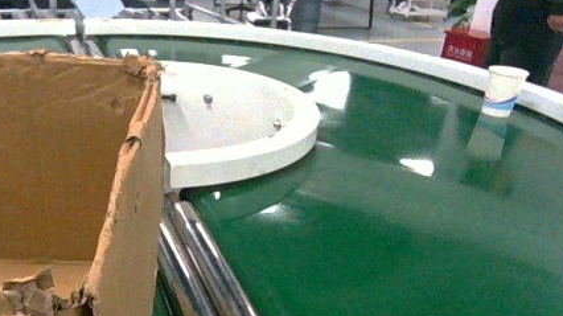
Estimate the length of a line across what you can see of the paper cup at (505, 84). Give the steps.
True size: about 10.1 cm
Opposite edges: (500, 117), (509, 66)
Size in the image = sqrt((509 - 500)^2 + (117 - 66)^2) = 52 px
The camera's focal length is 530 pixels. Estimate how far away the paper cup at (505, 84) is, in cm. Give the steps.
Depth = focal length * true size / size in the image = 530 * 10.1 / 52 = 102.9 cm
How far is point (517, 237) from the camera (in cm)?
63.5
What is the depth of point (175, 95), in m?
1.095
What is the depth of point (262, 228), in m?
0.614
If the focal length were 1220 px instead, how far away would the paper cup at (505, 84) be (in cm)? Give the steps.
Depth = focal length * true size / size in the image = 1220 * 10.1 / 52 = 237.0 cm
